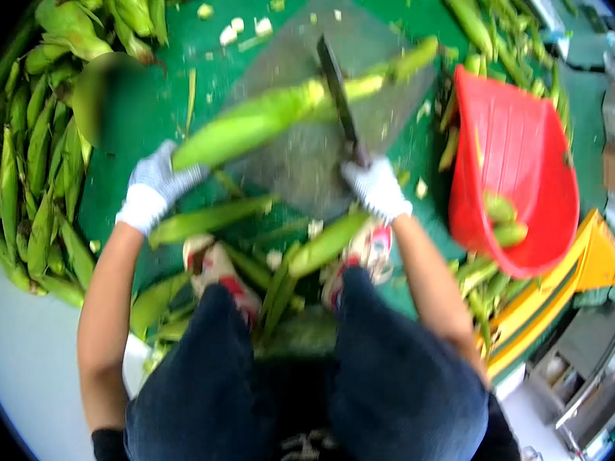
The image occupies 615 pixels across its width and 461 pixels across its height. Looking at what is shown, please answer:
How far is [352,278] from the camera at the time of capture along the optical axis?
0.344 metres

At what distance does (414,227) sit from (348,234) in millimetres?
164

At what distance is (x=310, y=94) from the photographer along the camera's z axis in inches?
13.33

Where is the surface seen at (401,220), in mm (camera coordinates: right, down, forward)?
(134, -14, 320)

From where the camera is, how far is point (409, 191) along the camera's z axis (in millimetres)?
487

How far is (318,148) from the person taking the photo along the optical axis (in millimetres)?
414

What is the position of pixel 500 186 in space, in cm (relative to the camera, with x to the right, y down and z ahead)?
(52.1, -12.2, 47.8)

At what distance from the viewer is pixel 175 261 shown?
1.549 ft

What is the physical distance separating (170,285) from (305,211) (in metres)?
0.318

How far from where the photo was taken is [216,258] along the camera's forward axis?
0.442m

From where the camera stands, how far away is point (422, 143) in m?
0.453

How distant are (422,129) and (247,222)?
1.388 feet

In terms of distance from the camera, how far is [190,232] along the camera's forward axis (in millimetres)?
427

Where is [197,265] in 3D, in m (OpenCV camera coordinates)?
(-0.216, 0.068, 0.427)

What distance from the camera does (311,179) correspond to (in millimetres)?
433

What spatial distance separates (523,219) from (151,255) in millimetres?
1068

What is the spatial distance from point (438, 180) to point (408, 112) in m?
0.182
